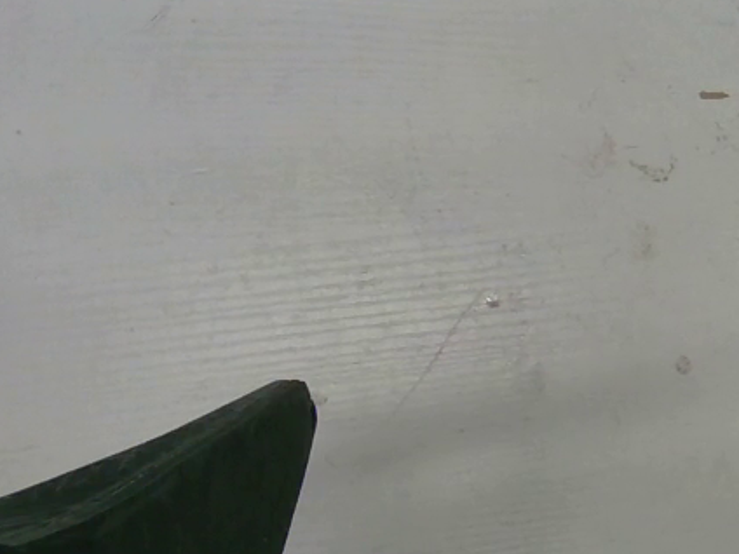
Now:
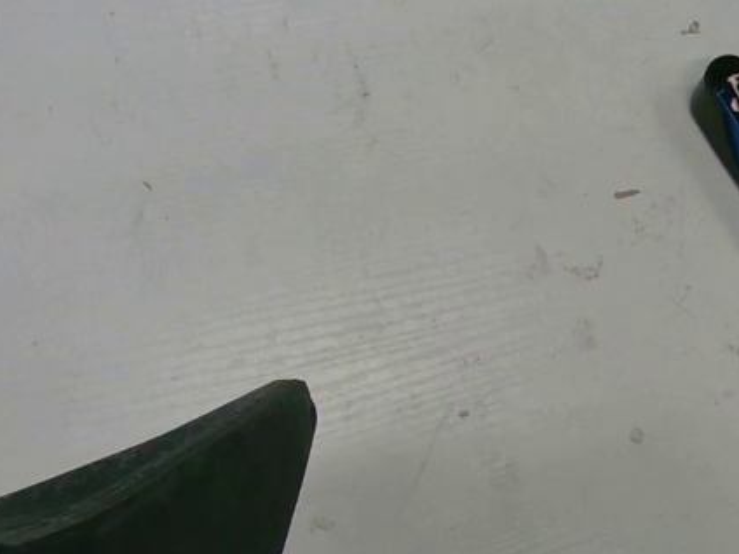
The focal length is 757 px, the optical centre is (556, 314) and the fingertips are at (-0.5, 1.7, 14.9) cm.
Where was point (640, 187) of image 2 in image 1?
[730, 91]
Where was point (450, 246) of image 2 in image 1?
[508, 114]
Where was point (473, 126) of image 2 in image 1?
out of view
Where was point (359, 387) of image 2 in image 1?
[381, 252]
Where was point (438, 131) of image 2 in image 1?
out of view
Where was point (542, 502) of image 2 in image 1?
[567, 420]
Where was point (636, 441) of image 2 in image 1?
[682, 370]
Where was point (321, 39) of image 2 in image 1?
out of view
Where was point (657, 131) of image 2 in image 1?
out of view
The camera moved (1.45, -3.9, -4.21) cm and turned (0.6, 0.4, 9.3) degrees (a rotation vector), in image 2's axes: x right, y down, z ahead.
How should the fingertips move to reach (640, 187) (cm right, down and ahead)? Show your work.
In image 1: (730, 91)
Lens distortion: small
With the camera's turn undone = (730, 91) rotated by (-0.6, -0.4, -9.3) degrees = (686, 75)
Shift in y = 75 - 187 = -112 px
Pixels from centre = 75 - 314 = -239 px
Depth = (focal length × move down - pixels from centre × move ahead) / shift = (757 × (-3.9) - (-239) × (-4.21)) / (-112) = (-2952.3 - 1006.19) / (-112) = -3958.49 / (-112) = 35.3 cm
Right of the camera = (x - centre x) × depth / focal length = (640 - 556) × 35.3 / 757 = 3.9 cm
Down from the camera = (y - centre y) × depth / focal length = (187 - 314) × 35.3 / 757 = -5.9 cm
Offset = (right, down, depth) - fingertips = (3.9, -5.9, 35.3) - (-0.5, 1.7, 14.9) = (4.4, -7.6, 20.4) cm
Would the fingertips close on that exact spot? no
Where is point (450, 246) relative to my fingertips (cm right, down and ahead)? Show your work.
In image 1: (508, 114)
Lens distortion: small
With the camera's turn undone = (508, 114) rotated by (-0.6, -0.4, -9.3) degrees = (472, 133)
Shift in y = 133 - 246 = -113 px
Pixels from centre = 133 - 314 = -181 px
Depth = (focal length × move down - pixels from centre × move ahead) / shift = (757 × (-3.9) - (-181) × (-4.21)) / (-113) = (-2952.3 - 762.01) / (-113) = -3714.31 / (-113) = 32.9 cm
Right of the camera = (x - centre x) × depth / focal length = (450 - 556) × 32.9 / 757 = -4.6 cm
Down from the camera = (y - centre y) × depth / focal length = (246 - 314) × 32.9 / 757 = -3.0 cm
Offset = (right, down, depth) - fingertips = (-4.6, -3.0, 32.9) - (-0.5, 1.7, 14.9) = (-4.1, -4.7, 18.0) cm
Would the fingertips close on that exact spot? no
